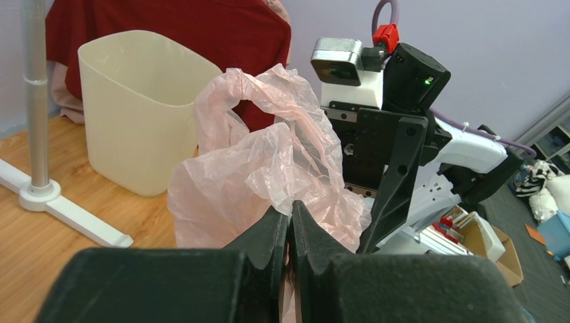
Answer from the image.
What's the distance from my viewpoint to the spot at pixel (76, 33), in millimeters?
542 mm
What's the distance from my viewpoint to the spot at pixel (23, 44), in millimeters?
349 mm
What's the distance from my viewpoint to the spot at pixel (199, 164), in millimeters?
155 mm
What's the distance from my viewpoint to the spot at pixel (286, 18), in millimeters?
639 mm
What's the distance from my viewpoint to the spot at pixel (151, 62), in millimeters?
617 mm
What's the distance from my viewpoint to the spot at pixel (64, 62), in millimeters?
594 mm
